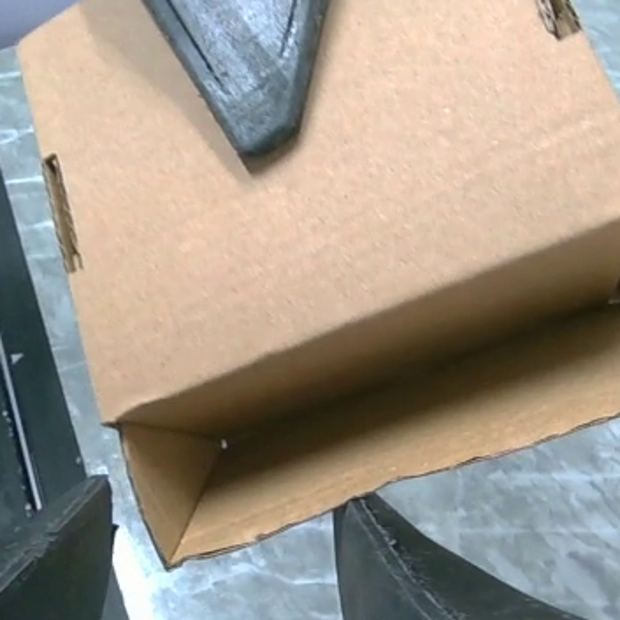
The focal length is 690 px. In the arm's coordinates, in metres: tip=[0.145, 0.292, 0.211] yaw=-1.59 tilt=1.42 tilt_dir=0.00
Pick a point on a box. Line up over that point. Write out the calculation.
Box: at (401, 301)
Where the gripper would land: (226, 506)
Error right in the image ≈ 0.039 m
Error up in the image ≈ 0.018 m
Image right, in the arm's axes = (cos(yaw), sin(yaw)) = (cos(-1.59), sin(-1.59)) = (-0.019, -1.000)
Image up, in the arm's axes = (-sin(yaw), cos(yaw)) = (1.000, -0.019)
Move = error right × image right + error up × image up = 0.039 × (-0.019, -1.000) + 0.018 × (1.000, -0.019) = (0.017, -0.039) m
Target = tip + move = (0.145, 0.292) + (0.017, -0.039) = (0.162, 0.253) m
Distance to move = √(0.017² + (-0.039)²) = 0.043 m
Lined up already (within 0.02 m)? 0.043 ≥ 0.02, so no
